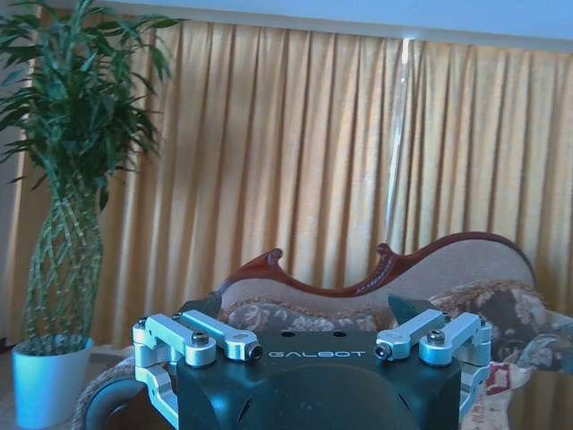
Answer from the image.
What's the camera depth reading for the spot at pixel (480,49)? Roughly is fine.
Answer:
Roughly 242 centimeters
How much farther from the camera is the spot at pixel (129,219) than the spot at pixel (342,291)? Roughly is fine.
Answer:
Roughly 56 centimeters
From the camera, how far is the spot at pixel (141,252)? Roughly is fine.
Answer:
Roughly 239 centimeters
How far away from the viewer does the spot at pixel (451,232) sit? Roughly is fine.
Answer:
Roughly 239 centimeters
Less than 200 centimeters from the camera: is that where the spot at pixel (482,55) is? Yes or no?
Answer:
No
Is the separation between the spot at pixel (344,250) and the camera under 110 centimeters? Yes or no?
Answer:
No
